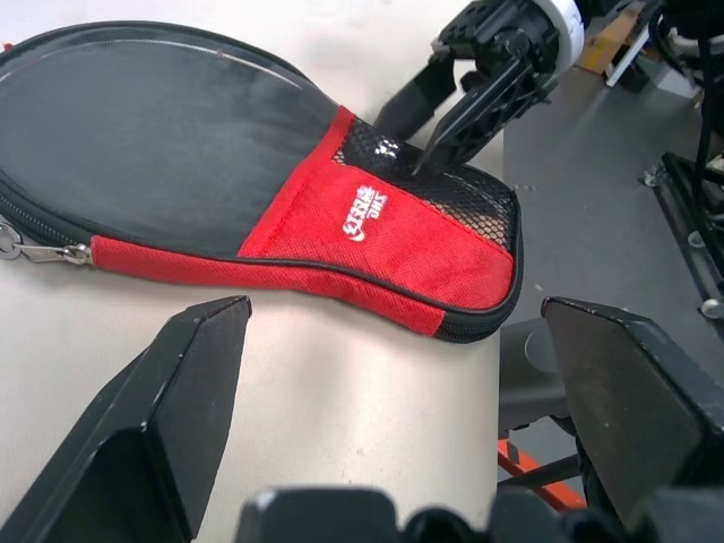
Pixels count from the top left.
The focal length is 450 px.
Between pixel (516, 277) and pixel (108, 311), the lens is nearest to pixel (108, 311).
Pixel (79, 208) appears at a camera distance of 174 mm.
A string stretched from pixel (470, 437) to pixel (460, 229) would measure 97 mm.
Along the viewing axis, pixel (460, 229) lies beyond pixel (82, 183) by 39 mm.
Between pixel (516, 277) and pixel (533, 55), the distance is 113 mm.
